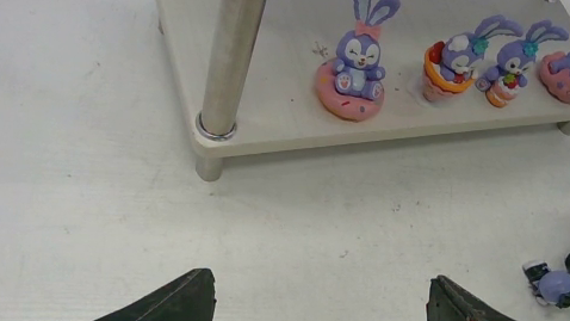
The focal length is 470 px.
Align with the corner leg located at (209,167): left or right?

left

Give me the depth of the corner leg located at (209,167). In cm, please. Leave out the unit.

38.3

